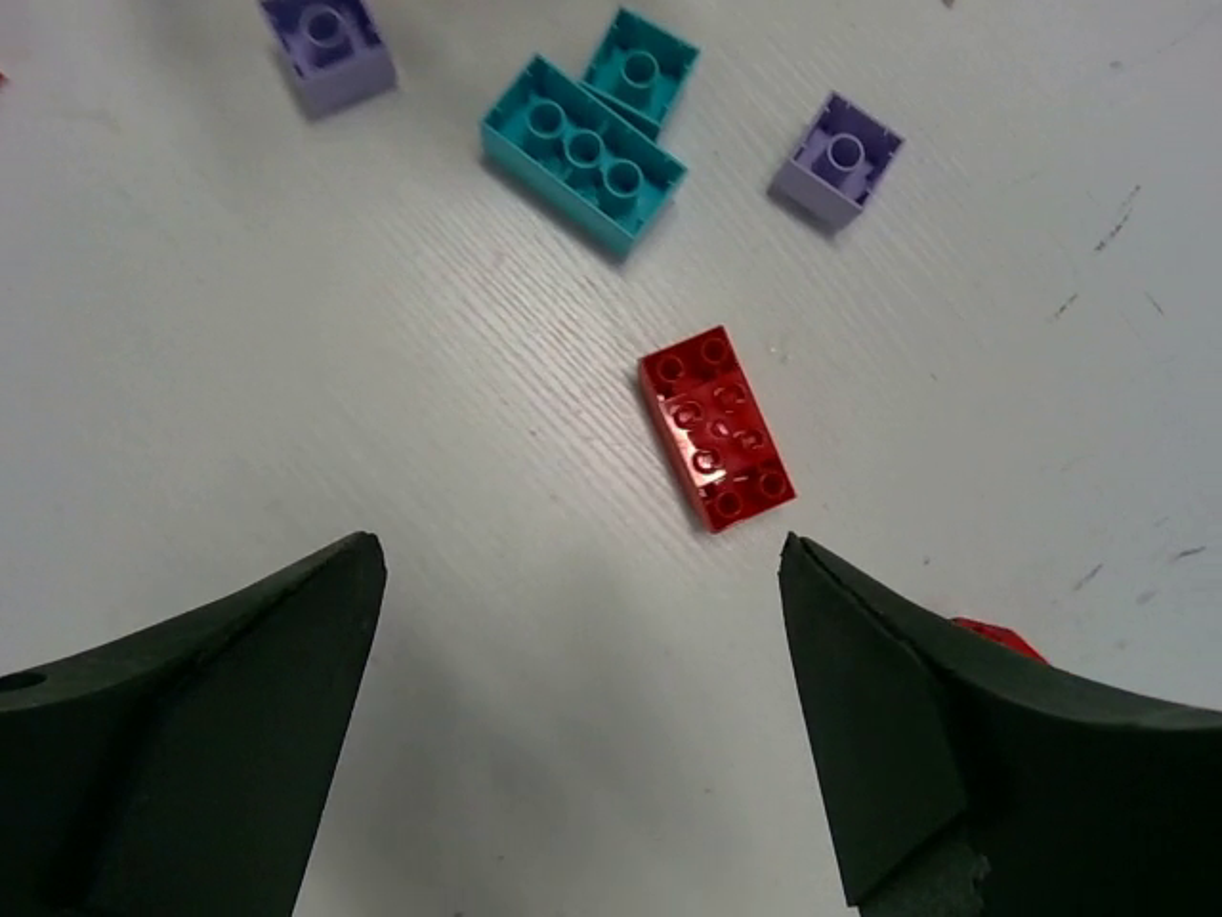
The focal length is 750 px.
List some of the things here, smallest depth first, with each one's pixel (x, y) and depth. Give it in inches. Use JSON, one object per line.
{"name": "purple toy brick", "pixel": [335, 58], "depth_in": 9.6}
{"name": "teal toy brick", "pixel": [556, 138], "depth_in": 9.7}
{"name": "red toy brick", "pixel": [699, 398], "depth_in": 9.9}
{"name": "teal toy brick", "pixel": [638, 67], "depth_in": 10.0}
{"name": "purple toy brick", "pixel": [844, 153], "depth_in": 10.3}

